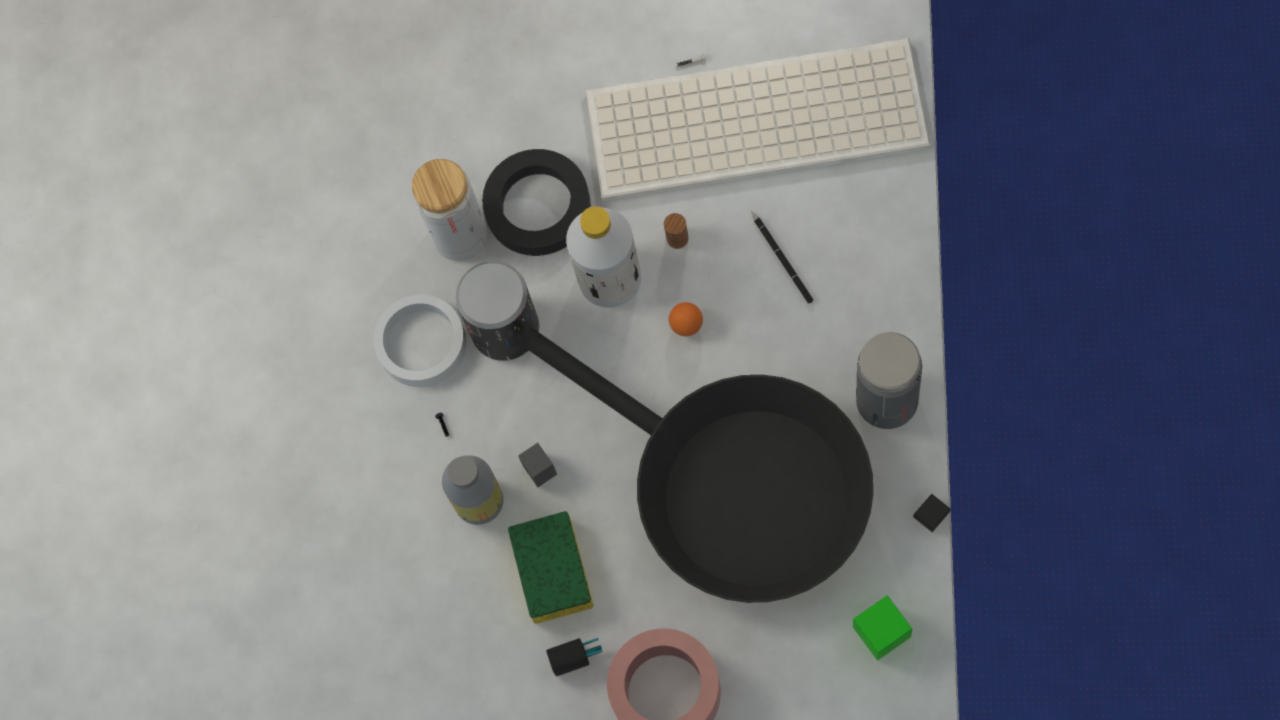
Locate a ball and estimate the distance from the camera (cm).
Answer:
[685, 319], 238.6 cm

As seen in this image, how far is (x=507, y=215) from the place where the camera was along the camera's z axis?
2479 millimetres

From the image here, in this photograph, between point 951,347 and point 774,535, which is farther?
point 951,347

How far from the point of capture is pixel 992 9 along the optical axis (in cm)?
348.1

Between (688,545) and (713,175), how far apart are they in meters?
0.41

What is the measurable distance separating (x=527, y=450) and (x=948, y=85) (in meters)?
1.34

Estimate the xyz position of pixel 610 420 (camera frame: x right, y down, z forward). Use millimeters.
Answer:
(-31, 63, 2394)

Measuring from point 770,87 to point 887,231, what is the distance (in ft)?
0.68

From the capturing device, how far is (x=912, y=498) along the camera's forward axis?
2342mm

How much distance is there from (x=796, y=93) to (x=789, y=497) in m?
0.45

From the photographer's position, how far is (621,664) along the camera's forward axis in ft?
7.42

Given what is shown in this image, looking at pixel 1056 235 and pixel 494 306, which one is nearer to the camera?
pixel 494 306

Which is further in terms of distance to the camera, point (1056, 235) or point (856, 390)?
point (1056, 235)

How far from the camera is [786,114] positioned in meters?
2.47

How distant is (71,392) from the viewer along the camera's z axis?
2453mm

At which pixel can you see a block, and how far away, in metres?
(931,512), 2.321 metres

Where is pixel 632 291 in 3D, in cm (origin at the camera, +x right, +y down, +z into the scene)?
(-0.8, -7.3, 242.2)

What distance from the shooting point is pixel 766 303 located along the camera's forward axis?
242.2 cm

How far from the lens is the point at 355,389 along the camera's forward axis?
2428 mm
